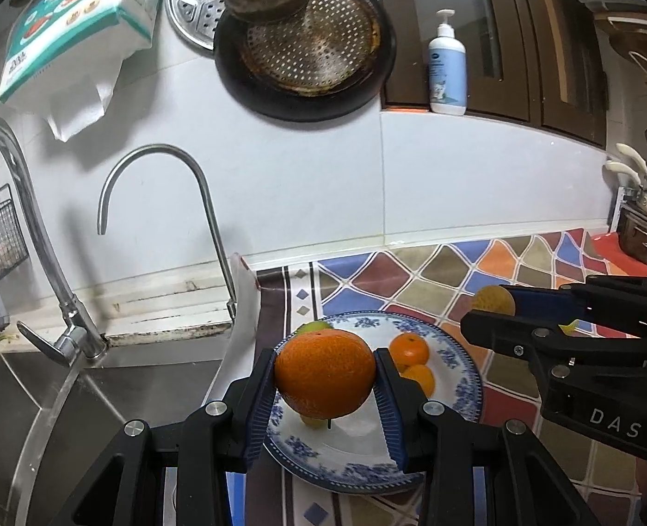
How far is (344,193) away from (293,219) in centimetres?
8.1

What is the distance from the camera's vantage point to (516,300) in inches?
5.11

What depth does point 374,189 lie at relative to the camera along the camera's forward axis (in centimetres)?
39.5

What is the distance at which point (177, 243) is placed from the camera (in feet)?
1.264

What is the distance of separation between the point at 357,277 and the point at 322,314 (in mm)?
85

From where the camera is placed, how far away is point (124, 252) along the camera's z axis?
0.375 metres

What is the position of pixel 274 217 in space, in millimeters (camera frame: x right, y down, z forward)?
(-68, -65, 393)

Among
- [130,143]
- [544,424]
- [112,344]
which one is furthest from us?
[112,344]

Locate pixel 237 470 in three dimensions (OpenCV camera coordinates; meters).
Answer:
(-0.024, 0.057, 0.060)

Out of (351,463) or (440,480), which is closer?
(440,480)

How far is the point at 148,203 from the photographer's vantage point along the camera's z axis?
0.351 meters

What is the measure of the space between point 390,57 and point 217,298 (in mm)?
424

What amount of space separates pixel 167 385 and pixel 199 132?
1.075 ft

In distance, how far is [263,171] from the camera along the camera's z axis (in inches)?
14.23

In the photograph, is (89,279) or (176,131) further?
(89,279)

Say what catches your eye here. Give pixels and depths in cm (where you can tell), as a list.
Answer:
- kiwi (494, 301): 12.7 cm
- steel sink (50, 412)
- blue-and-white plate (461, 375): 23.8 cm

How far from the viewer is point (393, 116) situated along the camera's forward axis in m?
0.349

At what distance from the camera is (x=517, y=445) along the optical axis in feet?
0.166
